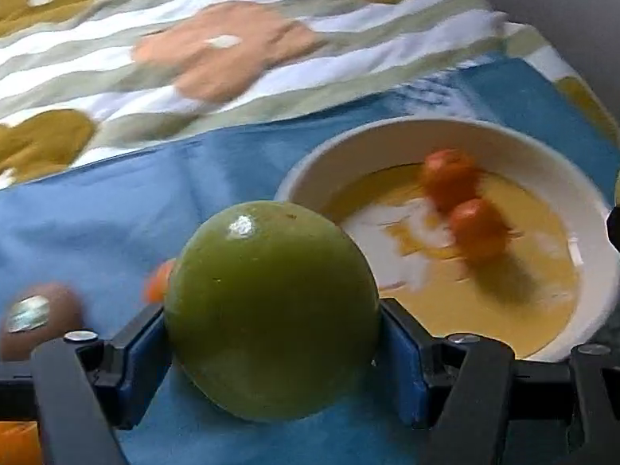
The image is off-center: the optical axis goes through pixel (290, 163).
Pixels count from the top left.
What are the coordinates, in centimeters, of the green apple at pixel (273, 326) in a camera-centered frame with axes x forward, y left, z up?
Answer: 12.2, 0.0, -3.1
